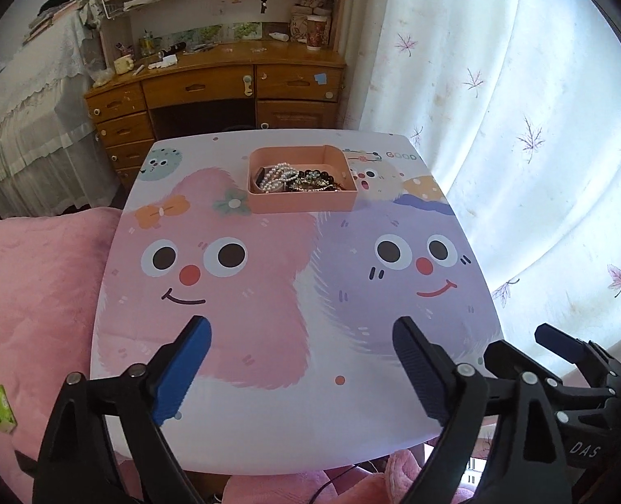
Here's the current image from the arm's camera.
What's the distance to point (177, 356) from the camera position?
0.071 meters
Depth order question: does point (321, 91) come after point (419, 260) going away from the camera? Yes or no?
yes
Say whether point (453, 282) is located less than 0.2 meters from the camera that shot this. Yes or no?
no
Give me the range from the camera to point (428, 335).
0.330 meters
